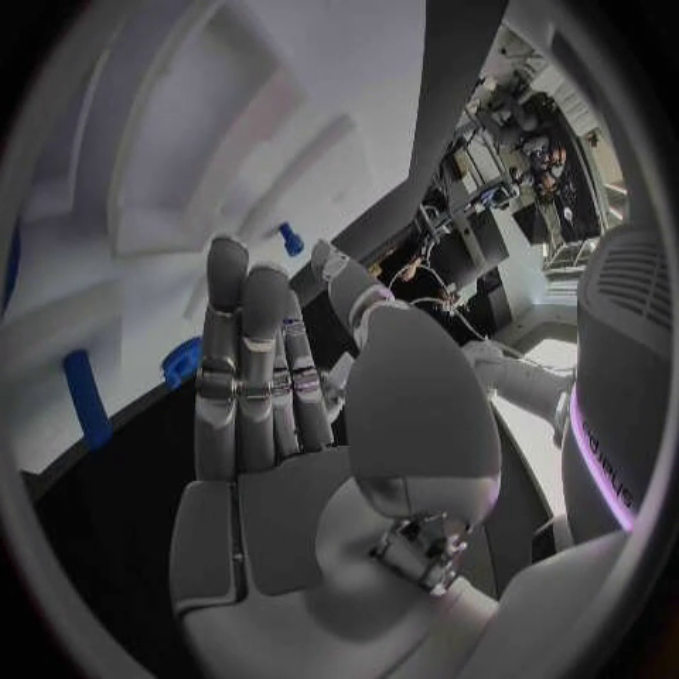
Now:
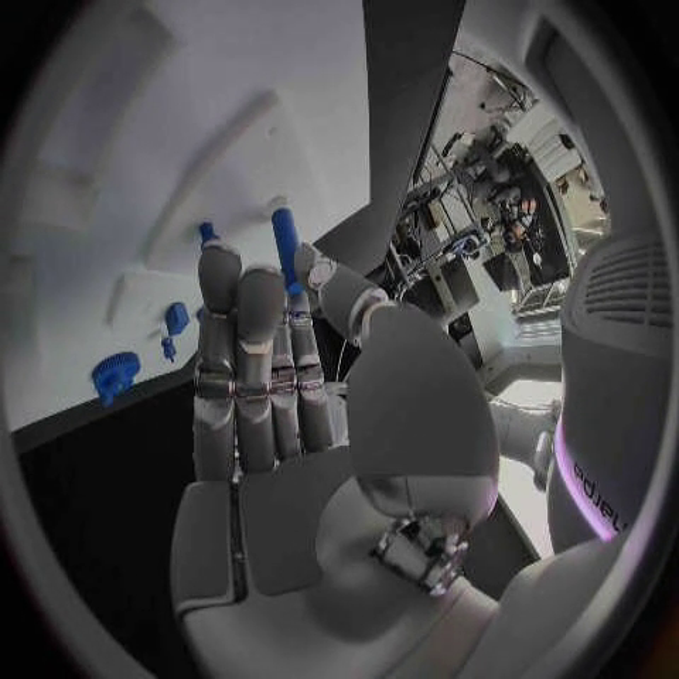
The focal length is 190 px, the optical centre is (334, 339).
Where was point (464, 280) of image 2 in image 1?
[493, 234]
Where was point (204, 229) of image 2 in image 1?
[283, 229]
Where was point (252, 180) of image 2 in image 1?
[323, 183]
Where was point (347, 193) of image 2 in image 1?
[391, 176]
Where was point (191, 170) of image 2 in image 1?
[279, 184]
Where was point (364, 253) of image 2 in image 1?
[397, 217]
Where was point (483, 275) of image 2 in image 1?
[512, 227]
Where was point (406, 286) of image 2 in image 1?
[434, 240]
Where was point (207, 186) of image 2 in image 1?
[289, 194]
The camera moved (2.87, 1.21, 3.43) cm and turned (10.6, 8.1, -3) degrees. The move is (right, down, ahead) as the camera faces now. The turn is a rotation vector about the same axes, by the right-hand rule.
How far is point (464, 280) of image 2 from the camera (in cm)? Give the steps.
Match in image 1: (493, 234)
Lens distortion: too large to triangulate
Depth: about 106.7 cm
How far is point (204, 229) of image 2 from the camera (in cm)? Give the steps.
Match in image 1: (283, 229)
Lens distortion: too large to triangulate
Depth: about 9.2 cm
